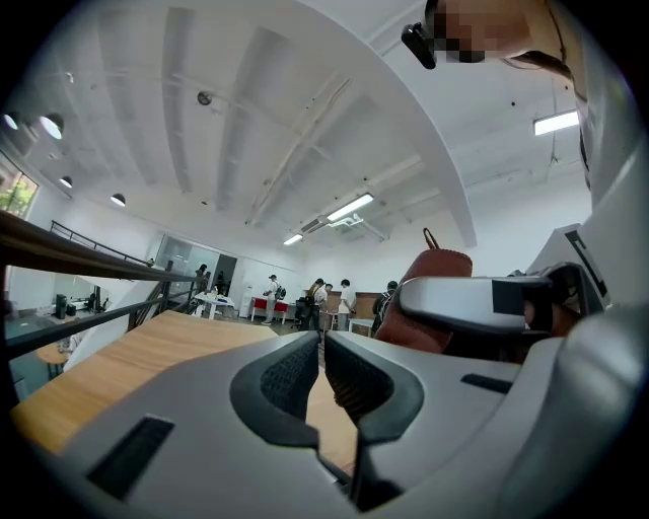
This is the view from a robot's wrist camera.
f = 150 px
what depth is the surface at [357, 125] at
1.92 m

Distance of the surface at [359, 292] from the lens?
4.31 m

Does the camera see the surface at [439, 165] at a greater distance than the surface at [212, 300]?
no

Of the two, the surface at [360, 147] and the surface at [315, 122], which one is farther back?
the surface at [360, 147]

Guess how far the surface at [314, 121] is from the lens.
1.90 m

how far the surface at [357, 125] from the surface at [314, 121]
0.66 m

